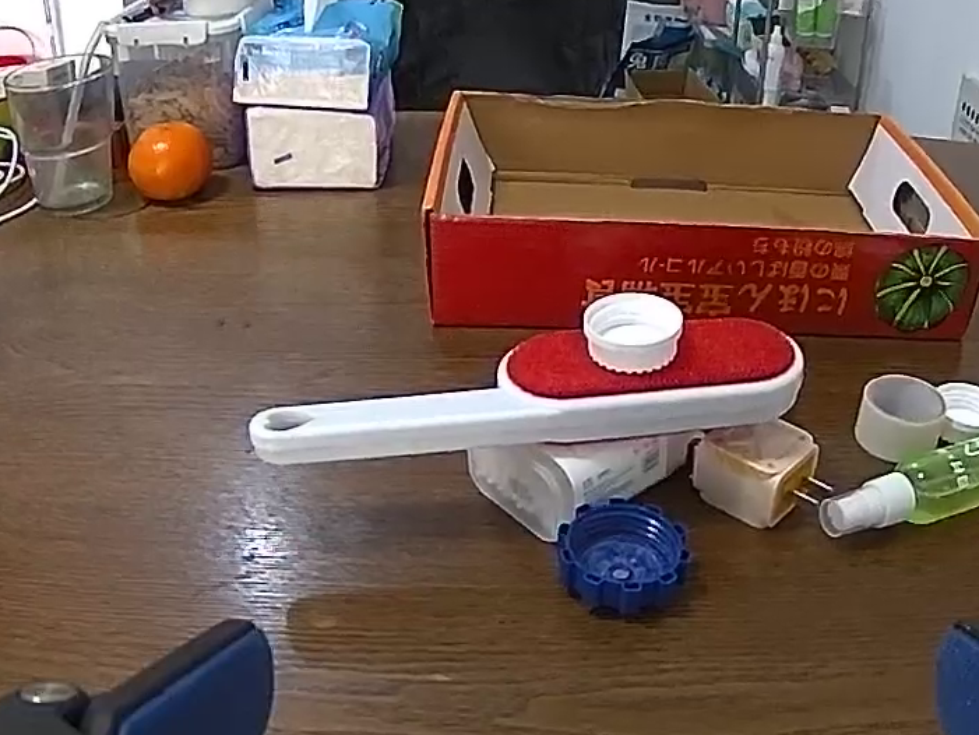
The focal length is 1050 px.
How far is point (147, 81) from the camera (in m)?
0.744
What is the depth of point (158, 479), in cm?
46.6
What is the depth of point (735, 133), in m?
0.778
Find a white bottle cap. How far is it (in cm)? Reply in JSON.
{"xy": [631, 331], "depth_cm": 43.5}
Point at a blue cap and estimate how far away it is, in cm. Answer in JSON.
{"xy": [624, 559], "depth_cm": 42.8}
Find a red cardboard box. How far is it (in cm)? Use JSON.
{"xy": [718, 243], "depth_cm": 57.5}
